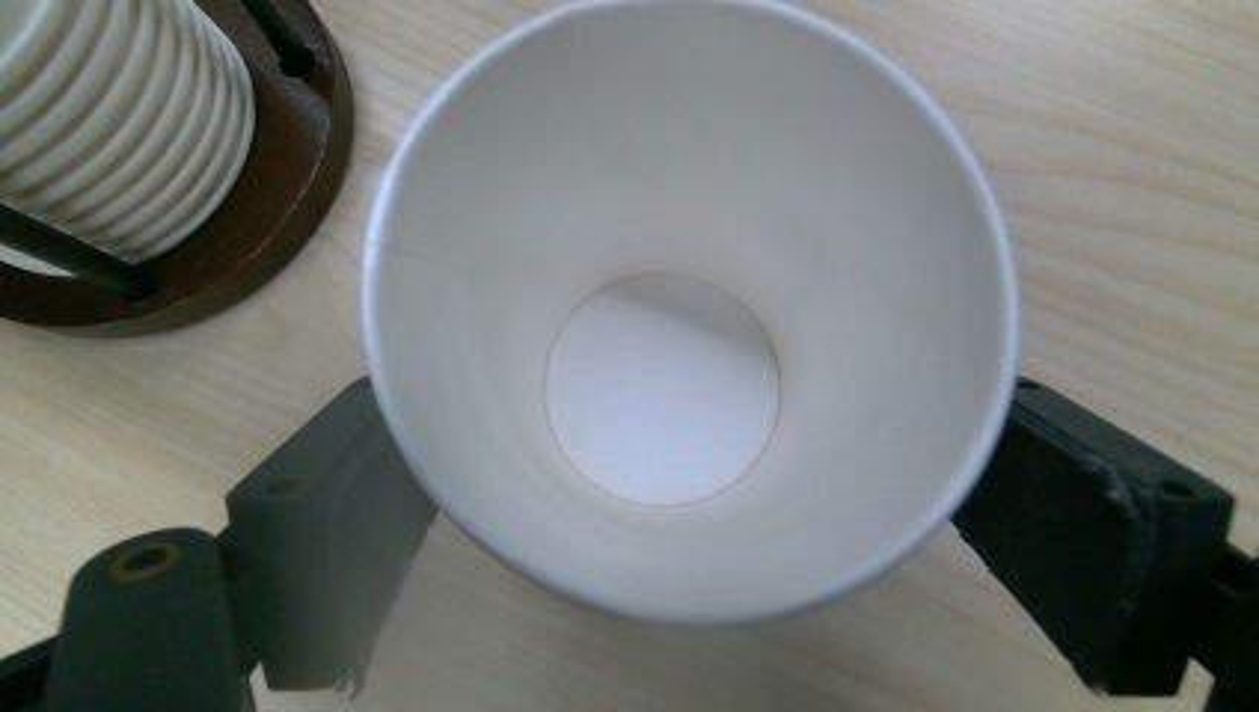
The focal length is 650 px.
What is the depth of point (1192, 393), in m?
0.146
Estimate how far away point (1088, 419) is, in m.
0.079
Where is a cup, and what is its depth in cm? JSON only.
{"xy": [693, 295], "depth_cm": 15.1}
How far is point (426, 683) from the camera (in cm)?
13.7
